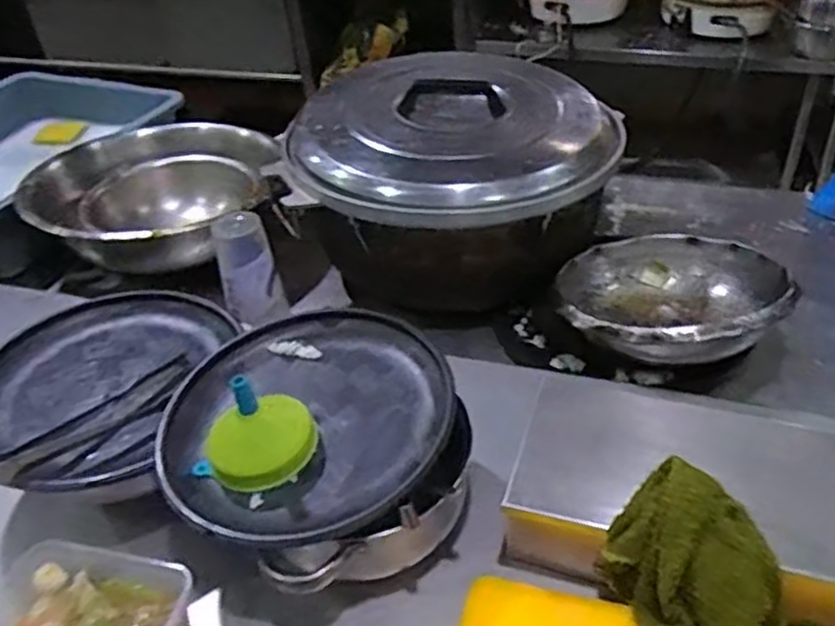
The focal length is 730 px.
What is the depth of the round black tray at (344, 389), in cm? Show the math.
Edges: (159, 428), (452, 428)
Physical span ≈ 25.8 cm
Span in the image = 452 - 159 = 293 px
Distance = focal length · physical span / span in the image = 730 · 25.8 / 293 = 64.3 cm
